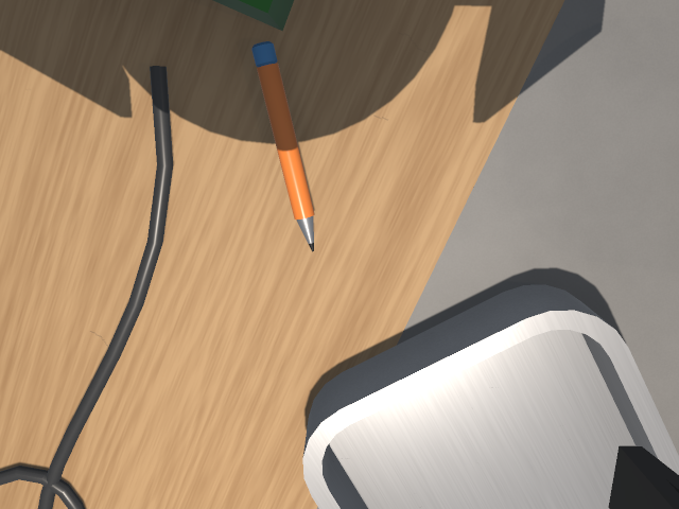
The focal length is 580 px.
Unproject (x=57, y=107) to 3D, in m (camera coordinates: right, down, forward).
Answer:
(-0.115, -0.060, 0.236)

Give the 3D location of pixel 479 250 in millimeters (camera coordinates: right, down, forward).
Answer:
(60, -2, 247)

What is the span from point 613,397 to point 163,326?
20.2 centimetres

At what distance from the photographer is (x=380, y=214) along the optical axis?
0.800 ft

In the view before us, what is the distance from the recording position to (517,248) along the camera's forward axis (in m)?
0.25

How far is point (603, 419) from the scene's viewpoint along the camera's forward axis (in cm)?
26.1

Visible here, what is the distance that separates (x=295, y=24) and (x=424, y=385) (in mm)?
150

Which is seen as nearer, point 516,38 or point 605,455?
point 516,38

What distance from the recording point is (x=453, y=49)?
0.23 metres

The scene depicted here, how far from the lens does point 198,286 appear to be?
0.25 meters

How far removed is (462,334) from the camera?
0.767 feet

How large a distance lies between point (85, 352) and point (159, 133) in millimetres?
107

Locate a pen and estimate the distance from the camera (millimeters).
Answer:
(284, 138), 228 millimeters

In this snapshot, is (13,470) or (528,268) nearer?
(528,268)

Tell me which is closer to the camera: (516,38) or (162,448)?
(516,38)

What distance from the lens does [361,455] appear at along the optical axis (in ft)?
0.88

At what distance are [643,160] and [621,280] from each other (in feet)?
0.17

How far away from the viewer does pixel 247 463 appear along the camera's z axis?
0.897 ft
